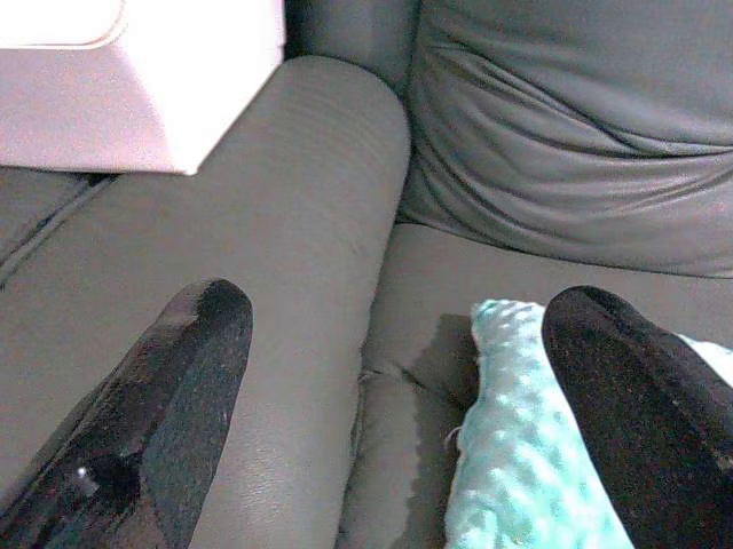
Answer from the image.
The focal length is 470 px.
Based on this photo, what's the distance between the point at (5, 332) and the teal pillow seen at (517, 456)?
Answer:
31.5 centimetres
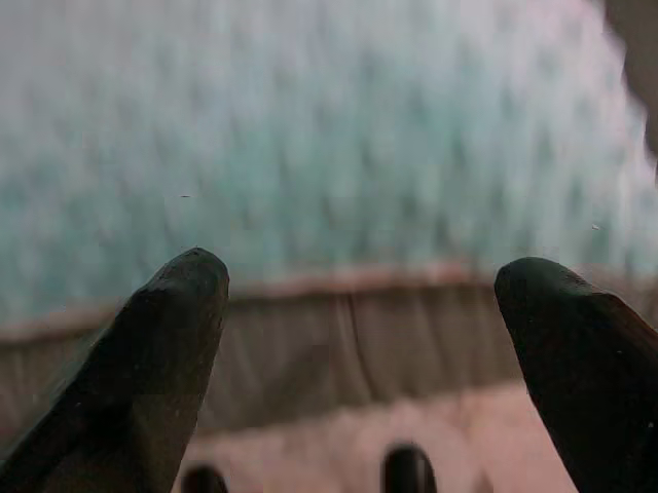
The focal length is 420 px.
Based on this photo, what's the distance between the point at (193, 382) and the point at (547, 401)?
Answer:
6.8 centimetres
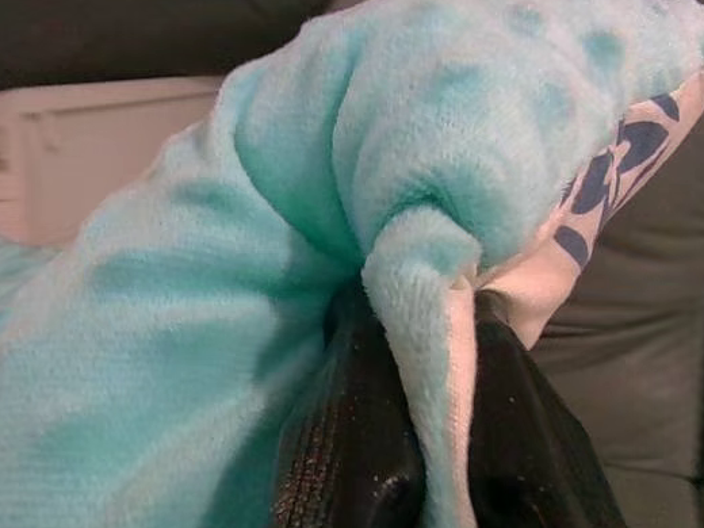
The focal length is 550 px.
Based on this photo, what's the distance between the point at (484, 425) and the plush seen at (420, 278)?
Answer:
1.8 centimetres
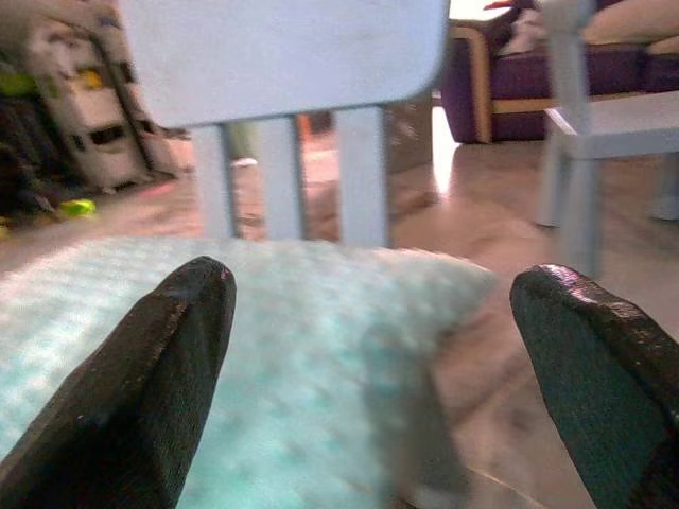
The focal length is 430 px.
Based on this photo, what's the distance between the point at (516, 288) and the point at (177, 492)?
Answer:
8.4 centimetres
